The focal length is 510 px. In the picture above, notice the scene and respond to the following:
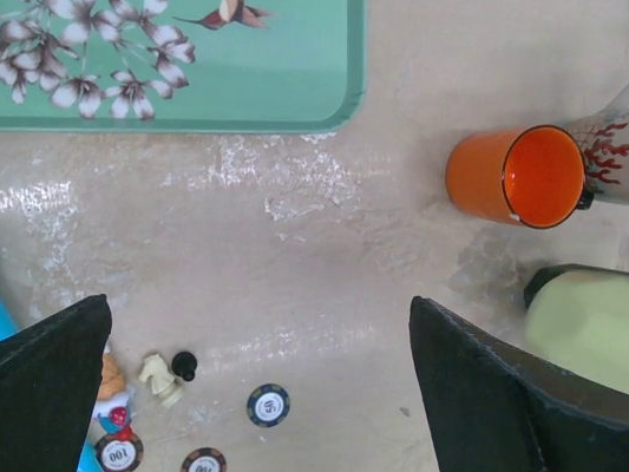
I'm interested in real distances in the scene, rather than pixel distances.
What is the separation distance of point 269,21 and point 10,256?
0.28 meters

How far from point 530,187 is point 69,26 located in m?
0.43

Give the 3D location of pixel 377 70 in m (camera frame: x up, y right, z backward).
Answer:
(0.151, 0.056, -0.460)

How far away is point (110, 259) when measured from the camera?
396mm

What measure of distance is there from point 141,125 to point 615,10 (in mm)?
512

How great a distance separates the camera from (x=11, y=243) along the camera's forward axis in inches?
14.50

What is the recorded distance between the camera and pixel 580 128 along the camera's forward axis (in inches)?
18.96

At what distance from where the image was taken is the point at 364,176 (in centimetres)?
46.8

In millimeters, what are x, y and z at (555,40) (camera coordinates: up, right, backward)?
(201, 247, -528)

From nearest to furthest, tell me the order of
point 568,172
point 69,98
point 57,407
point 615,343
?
1. point 57,407
2. point 615,343
3. point 69,98
4. point 568,172

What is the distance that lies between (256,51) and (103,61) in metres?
0.12

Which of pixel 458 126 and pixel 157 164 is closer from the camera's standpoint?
pixel 157 164

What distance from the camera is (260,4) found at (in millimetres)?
411

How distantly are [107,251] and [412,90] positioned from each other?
0.31m

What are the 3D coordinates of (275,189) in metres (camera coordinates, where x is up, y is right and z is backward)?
(0.041, -0.035, -0.439)

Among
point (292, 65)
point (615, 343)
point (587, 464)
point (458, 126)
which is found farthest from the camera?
point (458, 126)

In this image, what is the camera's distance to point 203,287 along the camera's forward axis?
1.399ft

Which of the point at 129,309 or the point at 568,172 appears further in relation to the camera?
the point at 568,172

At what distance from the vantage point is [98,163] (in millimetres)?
384

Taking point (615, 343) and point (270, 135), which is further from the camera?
point (270, 135)

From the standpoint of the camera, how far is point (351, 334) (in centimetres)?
48.3

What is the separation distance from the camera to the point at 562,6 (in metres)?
0.53

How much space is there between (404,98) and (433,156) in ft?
0.21
